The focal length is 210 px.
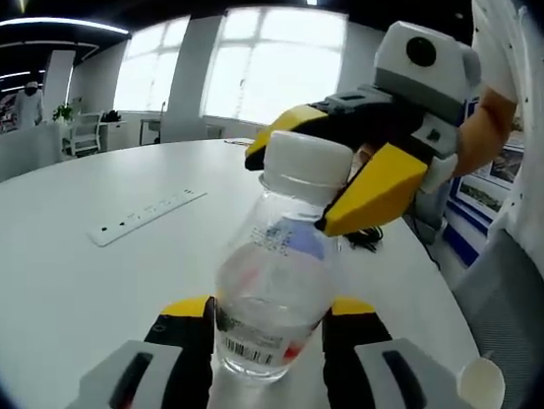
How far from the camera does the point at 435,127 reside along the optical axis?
0.091m

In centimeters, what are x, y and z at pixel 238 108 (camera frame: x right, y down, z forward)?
(-42.8, -123.3, 245.5)

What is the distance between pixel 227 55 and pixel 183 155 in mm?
2345

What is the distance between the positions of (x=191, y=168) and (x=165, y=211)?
0.328m

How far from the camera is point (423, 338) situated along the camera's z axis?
166 mm

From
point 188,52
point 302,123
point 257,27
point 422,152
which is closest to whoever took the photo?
point 422,152

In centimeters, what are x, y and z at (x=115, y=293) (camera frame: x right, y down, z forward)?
(-16.4, 9.3, 15.6)

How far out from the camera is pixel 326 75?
2051 millimetres

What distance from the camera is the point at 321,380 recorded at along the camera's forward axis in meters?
0.126

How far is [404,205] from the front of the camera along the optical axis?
0.075m

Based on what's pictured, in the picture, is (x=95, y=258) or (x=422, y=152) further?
(x=95, y=258)

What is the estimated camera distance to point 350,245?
37.0 centimetres

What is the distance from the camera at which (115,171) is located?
1.542 feet

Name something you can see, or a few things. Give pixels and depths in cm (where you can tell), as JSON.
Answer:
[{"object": "clear plastic bottle", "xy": [273, 287]}, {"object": "white table", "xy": [57, 287]}, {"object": "white power strip", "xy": [145, 218], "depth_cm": 30.3}, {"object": "white cap", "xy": [304, 161], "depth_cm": 6.7}, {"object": "white paper cup", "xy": [481, 382]}]

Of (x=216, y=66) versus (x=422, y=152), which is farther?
(x=216, y=66)

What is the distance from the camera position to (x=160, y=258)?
0.757 feet

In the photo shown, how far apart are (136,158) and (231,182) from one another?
0.411 metres

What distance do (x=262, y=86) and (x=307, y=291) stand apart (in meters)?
2.684
